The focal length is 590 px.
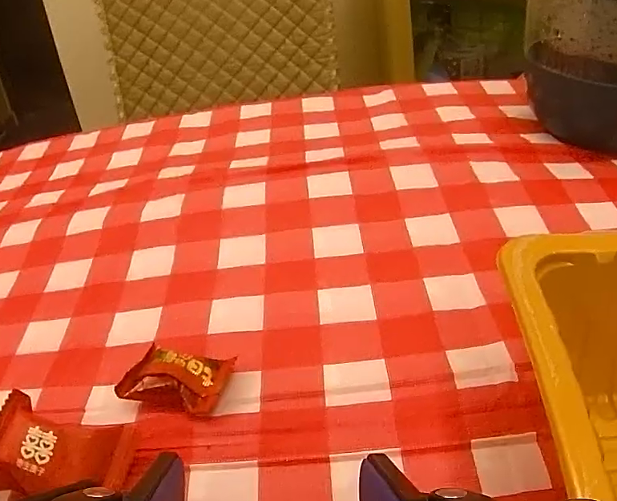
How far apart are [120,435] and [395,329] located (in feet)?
0.44

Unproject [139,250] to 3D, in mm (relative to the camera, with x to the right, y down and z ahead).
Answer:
(-104, -1, 358)

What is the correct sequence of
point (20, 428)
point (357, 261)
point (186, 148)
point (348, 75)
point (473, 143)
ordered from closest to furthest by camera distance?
point (20, 428), point (357, 261), point (473, 143), point (186, 148), point (348, 75)

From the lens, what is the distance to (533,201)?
0.35 m

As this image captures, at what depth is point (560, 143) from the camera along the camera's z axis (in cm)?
42.1

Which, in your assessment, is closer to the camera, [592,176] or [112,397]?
[112,397]

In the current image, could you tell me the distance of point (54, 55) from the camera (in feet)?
9.20

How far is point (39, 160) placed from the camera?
51.5cm

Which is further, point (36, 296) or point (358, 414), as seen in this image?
point (36, 296)

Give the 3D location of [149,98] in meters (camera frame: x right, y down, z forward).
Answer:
(-0.295, -0.292, 1.084)

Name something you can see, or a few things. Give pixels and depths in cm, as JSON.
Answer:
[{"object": "orange tray", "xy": [546, 313], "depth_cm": 18.1}, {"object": "smaller shiny red candy", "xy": [179, 378], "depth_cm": 24.3}]

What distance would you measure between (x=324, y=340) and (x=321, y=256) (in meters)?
0.07

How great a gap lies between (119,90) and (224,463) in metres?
0.98

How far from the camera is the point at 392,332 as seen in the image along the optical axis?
0.28 m

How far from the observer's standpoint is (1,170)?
0.52 meters

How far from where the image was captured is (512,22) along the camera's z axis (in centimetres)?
121.8

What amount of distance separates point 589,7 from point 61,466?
40.6 cm

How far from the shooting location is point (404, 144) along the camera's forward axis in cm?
43.3
